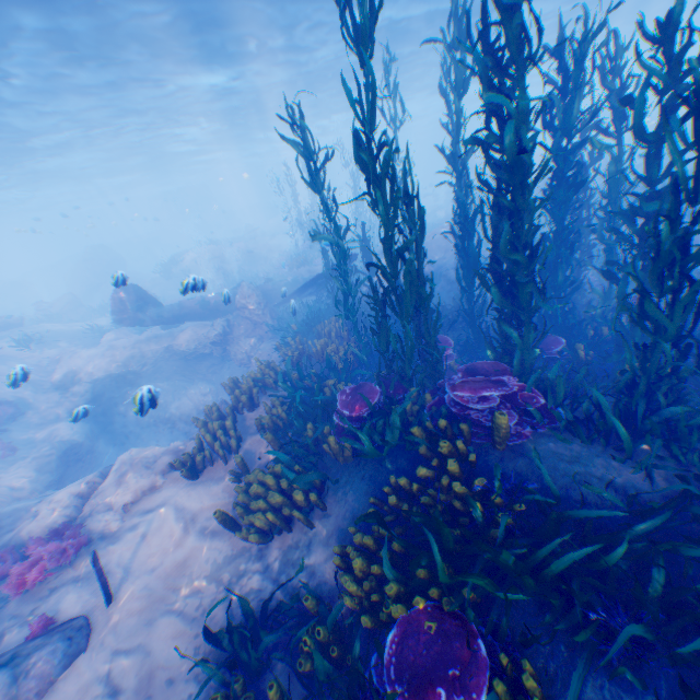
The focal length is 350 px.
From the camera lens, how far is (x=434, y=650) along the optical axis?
3457 mm

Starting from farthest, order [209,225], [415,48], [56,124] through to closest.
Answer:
1. [209,225]
2. [415,48]
3. [56,124]

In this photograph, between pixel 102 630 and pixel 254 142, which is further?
pixel 254 142

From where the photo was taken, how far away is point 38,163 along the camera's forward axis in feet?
94.6

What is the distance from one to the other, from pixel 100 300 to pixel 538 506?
144 ft

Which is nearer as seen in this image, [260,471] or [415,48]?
[260,471]

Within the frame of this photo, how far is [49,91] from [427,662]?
2626 centimetres

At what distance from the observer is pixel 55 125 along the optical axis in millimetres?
21750

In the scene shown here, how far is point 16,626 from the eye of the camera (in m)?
5.74

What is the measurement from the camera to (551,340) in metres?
7.74

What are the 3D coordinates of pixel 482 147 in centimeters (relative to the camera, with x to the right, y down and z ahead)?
(195, -298, 513)

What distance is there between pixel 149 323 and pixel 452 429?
49.3 ft

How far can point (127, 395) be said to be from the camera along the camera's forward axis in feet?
58.5

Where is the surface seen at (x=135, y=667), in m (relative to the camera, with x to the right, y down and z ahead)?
(-2.95, 4.36, 4.80)

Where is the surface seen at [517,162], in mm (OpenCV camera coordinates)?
(2323, -2596, 4844)

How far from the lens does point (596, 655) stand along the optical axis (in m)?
3.40

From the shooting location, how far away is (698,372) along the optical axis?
5.00m

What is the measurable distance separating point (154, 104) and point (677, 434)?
29.8 m

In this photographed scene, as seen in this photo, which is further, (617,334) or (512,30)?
(617,334)

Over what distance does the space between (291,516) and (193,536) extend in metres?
1.93

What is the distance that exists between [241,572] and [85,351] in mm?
16921

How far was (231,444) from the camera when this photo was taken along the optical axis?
7.61m

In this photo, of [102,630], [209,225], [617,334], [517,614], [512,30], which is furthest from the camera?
[209,225]
